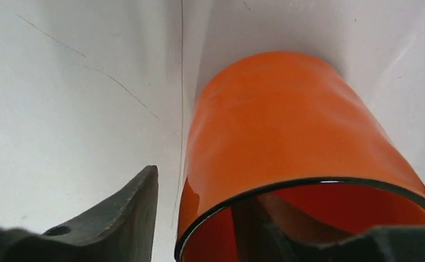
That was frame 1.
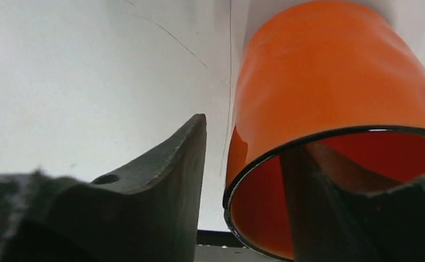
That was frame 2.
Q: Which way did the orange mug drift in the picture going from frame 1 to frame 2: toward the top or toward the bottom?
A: toward the top
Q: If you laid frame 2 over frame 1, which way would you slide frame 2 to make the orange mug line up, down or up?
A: down
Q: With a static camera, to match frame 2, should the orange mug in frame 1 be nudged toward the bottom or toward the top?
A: toward the top
